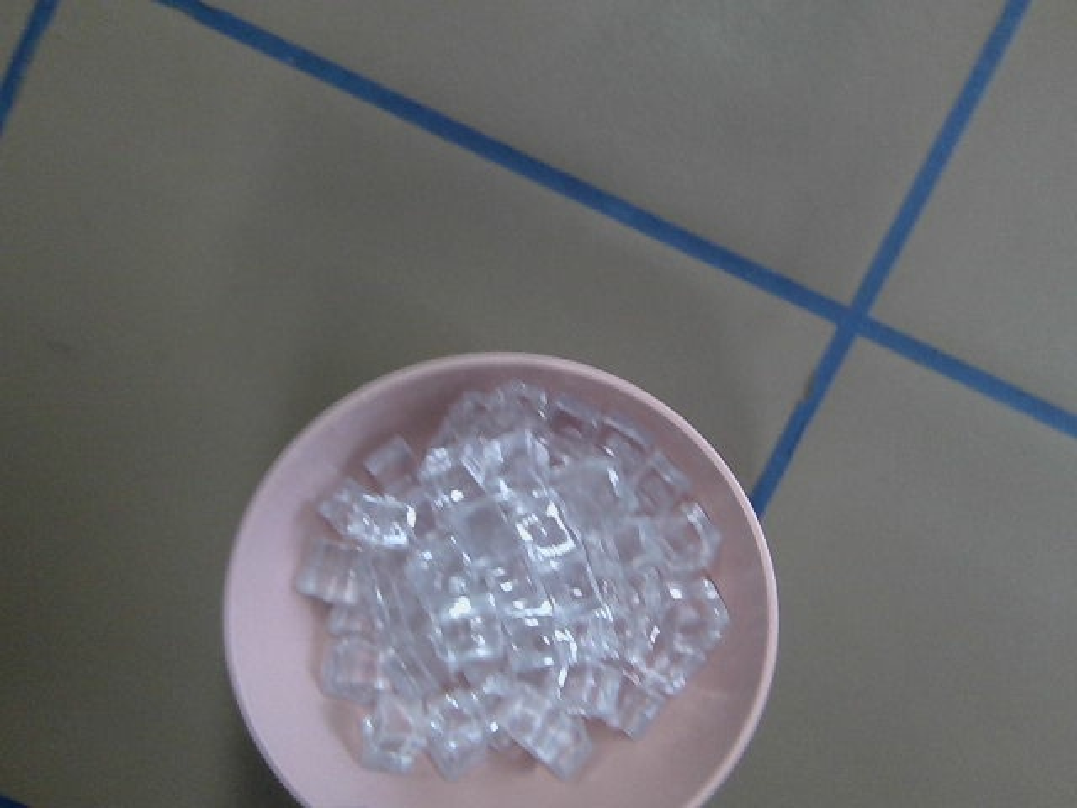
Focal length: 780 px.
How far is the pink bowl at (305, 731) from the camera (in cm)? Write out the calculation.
Real size ~ 19.8 cm
Opposite edges: (228, 580), (774, 580)
Apparent size = 774 - 228 = 546 px
Depth = focal length * real size / apparent size = 780 * 19.8 / 546 = 28.3 cm
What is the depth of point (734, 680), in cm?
30.5
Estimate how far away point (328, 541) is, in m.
0.331
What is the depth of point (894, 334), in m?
0.368
